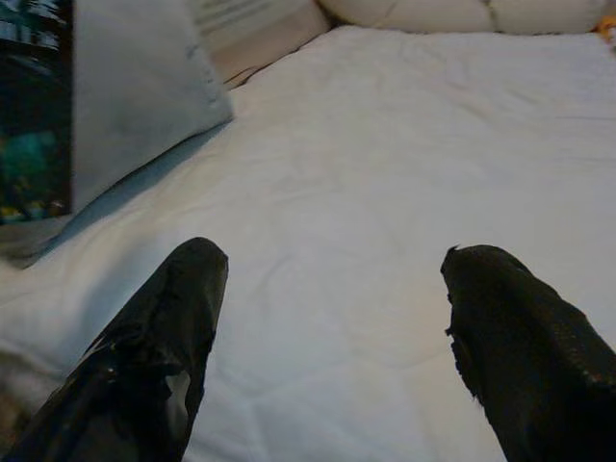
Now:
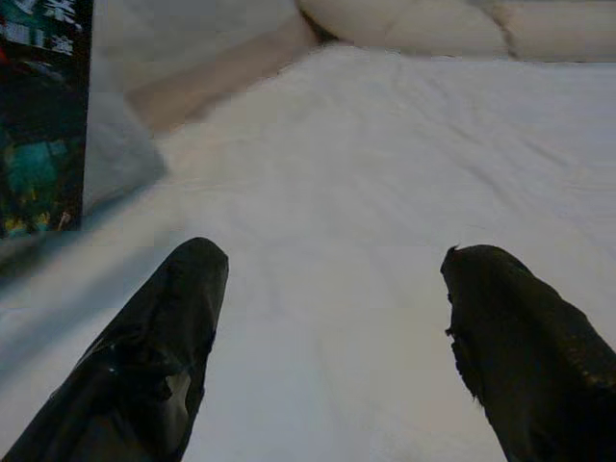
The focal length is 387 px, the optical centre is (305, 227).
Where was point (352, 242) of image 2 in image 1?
[381, 149]
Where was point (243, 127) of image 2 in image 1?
[284, 87]
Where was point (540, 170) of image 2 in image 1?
[514, 106]
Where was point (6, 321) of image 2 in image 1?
[168, 191]
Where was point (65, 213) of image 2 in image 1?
moved
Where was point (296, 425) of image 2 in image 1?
[364, 227]
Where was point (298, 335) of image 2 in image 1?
[356, 192]
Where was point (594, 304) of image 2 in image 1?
[544, 175]
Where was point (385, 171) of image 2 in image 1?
[399, 110]
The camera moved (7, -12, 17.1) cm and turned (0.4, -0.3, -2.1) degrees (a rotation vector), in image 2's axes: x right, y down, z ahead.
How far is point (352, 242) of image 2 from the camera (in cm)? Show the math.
Same point in image 1: (381, 149)
Lens distortion: small
Corrected for the turn = (381, 149) rotated by (-0.4, 0.3, 2.1) degrees = (386, 155)
Shift in y = 155 - 242 = -87 px
Pixels from centre = 155 - 227 = -72 px
Depth = (focal length × move down - pixels from centre × move ahead) / shift = (387 × (-12) - (-72) × 17.1) / (-87) = (-4644 - (-1231.2)) / (-87) = -3412.8 / (-87) = 39.2 cm
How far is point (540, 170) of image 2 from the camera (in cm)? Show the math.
Same point in image 1: (514, 106)
Lens distortion: small
Corrected for the turn = (514, 106) rotated by (-0.4, 0.3, 2.1) degrees = (520, 116)
Shift in y = 116 - 170 = -54 px
Pixels from centre = 116 - 227 = -111 px
Depth = (focal length × move down - pixels from centre × move ahead) / shift = (387 × (-12) - (-111) × 17.1) / (-54) = (-4644 - (-1898.1)) / (-54) = -2745.9 / (-54) = 50.9 cm
